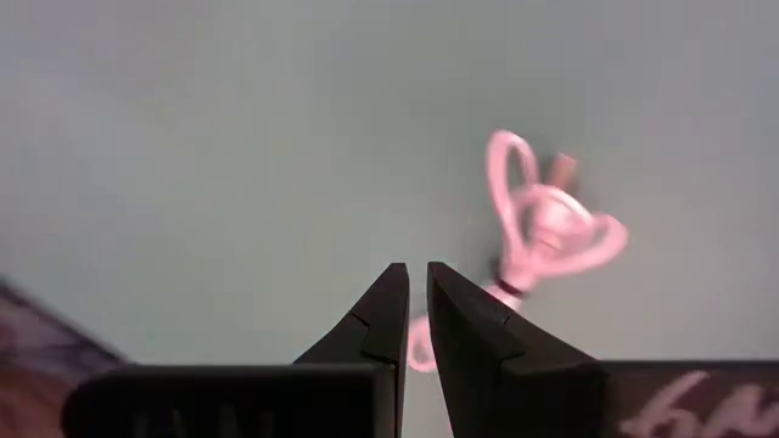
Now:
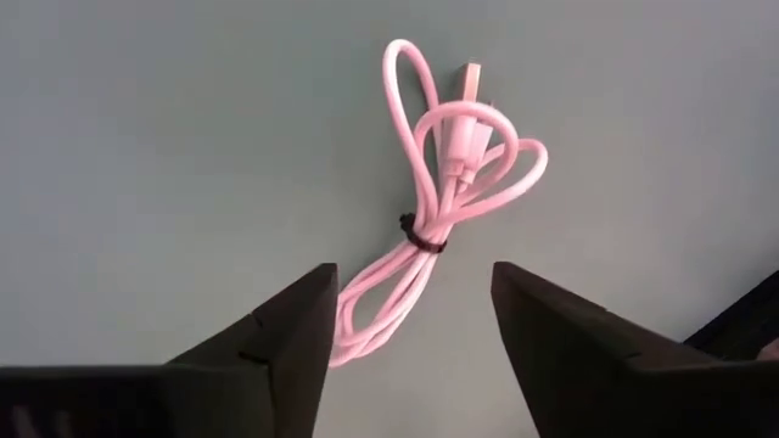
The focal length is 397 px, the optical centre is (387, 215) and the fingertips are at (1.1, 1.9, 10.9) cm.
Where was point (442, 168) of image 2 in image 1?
[531, 231]
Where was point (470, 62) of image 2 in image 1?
[565, 153]
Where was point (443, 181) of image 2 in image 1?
[532, 241]
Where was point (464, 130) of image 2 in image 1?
[550, 205]
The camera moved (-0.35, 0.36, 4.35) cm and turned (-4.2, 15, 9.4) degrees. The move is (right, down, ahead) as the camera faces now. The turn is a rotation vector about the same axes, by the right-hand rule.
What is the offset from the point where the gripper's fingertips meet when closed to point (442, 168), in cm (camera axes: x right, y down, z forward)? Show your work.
Same point in image 1: (531, 231)
Lens distortion: small
With the camera's turn undone = (531, 231) rotated by (4.2, -15, -9.4) degrees = (420, 188)
Parallax in x = 420 − 442 = -22 px
Pixels from centre = 420 − 387 = 33 px
Depth = (focal length × move right − pixels from centre × move ahead) ÷ parallax = (397 × (-0.35) − 33 × 4.35) ÷ (-22) = (-138.95 − 143.55) ÷ (-22) = -282.5 ÷ (-22) = 12.8 cm
Right of the camera = (x − centre x) × depth ÷ focal length = (442 − 387) × 12.8 ÷ 397 = 1.8 cm
Down from the camera = (y − centre y) × depth ÷ focal length = (168 − 215) × 12.8 ÷ 397 = -1.5 cm
Offset = (right, down, depth) − fingertips = (1.8, -1.5, 12.8) − (1.1, 1.9, 10.9) = (0.7, -3.4, 1.9) cm
Between the fingers? no
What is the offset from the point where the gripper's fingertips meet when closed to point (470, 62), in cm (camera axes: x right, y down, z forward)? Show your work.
Same point in image 1: (565, 153)
Lens distortion: small
With the camera's turn undone = (565, 153) rotated by (4.2, -15, -9.4) degrees = (439, 110)
Parallax in y = 110 − 62 = 48 px
Pixels from centre = 110 − 215 = -105 px
Depth = (focal length × move down − pixels from centre × move ahead) ÷ parallax = (397 × 0.36 − (-105) × 4.35) ÷ 48 = (142.92 − (-456.75)) ÷ 48 = 599.67 ÷ 48 = 12.5 cm
Right of the camera = (x − centre x) × depth ÷ focal length = (470 − 387) × 12.5 ÷ 397 = 2.6 cm
Down from the camera = (y − centre y) × depth ÷ focal length = (62 − 215) × 12.5 ÷ 397 = -4.8 cm
Offset = (right, down, depth) − fingertips = (2.6, -4.8, 12.5) − (1.1, 1.9, 10.9) = (1.5, -6.7, 1.6) cm
Between the fingers? no
